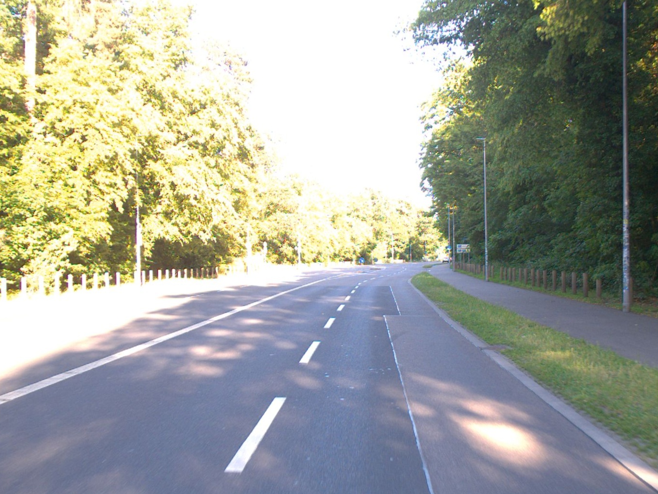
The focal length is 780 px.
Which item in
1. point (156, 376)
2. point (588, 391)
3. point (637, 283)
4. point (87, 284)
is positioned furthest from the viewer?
point (87, 284)

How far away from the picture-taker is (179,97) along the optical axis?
49.9m

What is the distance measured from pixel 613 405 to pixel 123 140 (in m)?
36.0

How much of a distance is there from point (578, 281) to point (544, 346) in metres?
20.2

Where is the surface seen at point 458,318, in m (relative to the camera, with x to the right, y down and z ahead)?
(3.42, 1.80, 20.44)

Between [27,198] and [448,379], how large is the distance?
29.5 metres

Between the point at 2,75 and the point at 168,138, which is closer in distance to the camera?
the point at 2,75

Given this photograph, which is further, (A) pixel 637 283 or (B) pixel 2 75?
(B) pixel 2 75

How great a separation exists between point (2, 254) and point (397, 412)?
102 feet

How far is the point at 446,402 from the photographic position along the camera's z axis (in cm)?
853

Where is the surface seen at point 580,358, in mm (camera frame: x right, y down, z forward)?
(3502, 1479, 10636)

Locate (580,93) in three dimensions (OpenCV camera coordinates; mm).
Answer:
(7866, -4584, 23997)

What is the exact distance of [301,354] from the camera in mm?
12922

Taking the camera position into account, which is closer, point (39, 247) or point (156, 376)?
point (156, 376)

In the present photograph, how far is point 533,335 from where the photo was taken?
15081 mm

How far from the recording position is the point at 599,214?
971 inches

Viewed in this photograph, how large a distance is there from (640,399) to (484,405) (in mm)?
1723

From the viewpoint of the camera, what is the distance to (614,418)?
754cm

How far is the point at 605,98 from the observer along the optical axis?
24228 mm

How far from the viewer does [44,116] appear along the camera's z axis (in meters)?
39.5

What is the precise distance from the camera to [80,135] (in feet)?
132

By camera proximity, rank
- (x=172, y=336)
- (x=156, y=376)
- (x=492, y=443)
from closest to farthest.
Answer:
(x=492, y=443)
(x=156, y=376)
(x=172, y=336)

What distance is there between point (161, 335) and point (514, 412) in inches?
383
